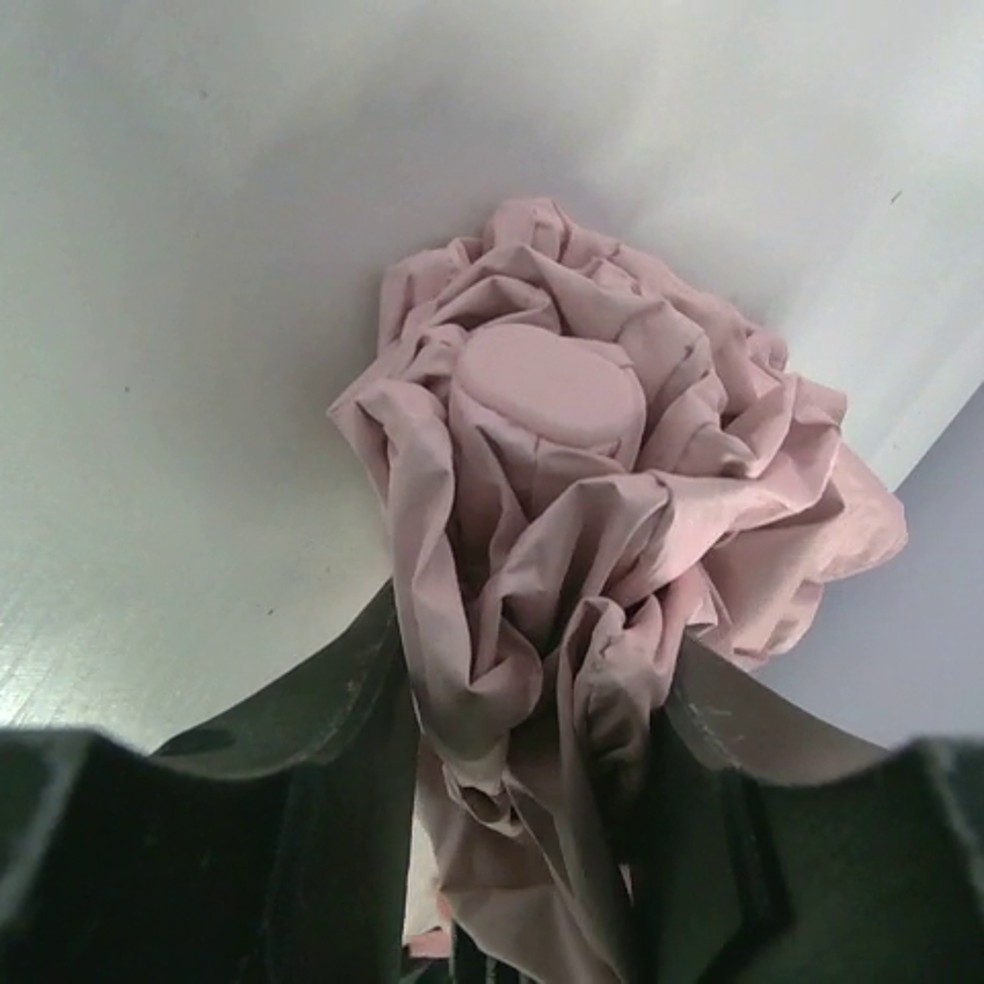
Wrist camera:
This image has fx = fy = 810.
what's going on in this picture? a dark two-fingered gripper is holding a bunched-up piece of pink fabric over a pale, smooth surface.
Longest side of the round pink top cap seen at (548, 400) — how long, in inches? 1.1
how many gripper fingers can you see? two fingers
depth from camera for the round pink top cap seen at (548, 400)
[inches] 4.5
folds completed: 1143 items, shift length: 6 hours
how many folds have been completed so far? 1143 items have been folded so far.
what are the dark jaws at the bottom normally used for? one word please gripping
